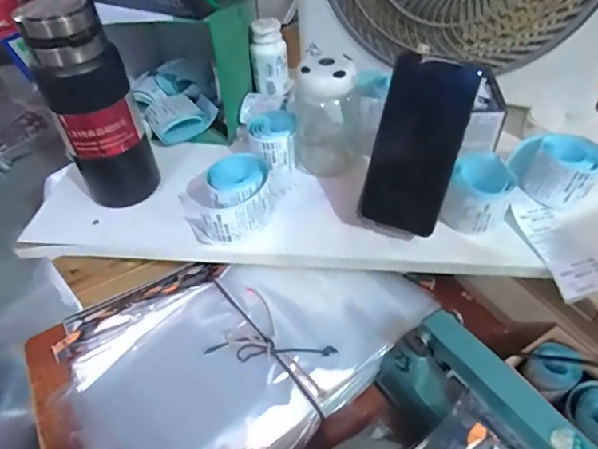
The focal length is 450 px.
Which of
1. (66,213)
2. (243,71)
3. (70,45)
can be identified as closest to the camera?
(70,45)

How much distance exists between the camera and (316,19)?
1.993ft

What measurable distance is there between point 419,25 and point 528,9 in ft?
0.380

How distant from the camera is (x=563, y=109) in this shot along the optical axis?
555 mm

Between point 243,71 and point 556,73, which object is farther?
point 243,71

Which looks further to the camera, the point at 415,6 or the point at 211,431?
the point at 415,6

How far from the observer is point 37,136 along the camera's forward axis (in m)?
1.702

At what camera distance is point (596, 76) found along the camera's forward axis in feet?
1.701

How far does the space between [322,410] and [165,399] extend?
15.1 centimetres

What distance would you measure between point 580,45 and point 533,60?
4.7 centimetres

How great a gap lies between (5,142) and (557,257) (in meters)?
1.834

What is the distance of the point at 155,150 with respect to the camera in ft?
1.966

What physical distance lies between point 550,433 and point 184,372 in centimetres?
31.8

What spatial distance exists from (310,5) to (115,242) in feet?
1.286

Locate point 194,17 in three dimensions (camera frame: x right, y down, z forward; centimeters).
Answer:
(-11.2, -22.3, 48.8)

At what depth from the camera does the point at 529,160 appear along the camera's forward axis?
497 millimetres

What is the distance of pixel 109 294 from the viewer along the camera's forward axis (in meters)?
0.574

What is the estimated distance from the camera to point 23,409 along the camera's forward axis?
66.0 centimetres

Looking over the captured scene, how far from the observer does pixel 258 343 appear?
45.1cm

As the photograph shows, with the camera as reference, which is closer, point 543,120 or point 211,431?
point 211,431

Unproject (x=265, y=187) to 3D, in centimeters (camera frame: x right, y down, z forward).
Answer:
(-3.5, -3.9, 46.8)

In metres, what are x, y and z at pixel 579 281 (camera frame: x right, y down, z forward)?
(0.264, 0.053, 0.426)

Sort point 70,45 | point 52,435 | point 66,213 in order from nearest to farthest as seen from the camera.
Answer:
1. point 70,45
2. point 52,435
3. point 66,213
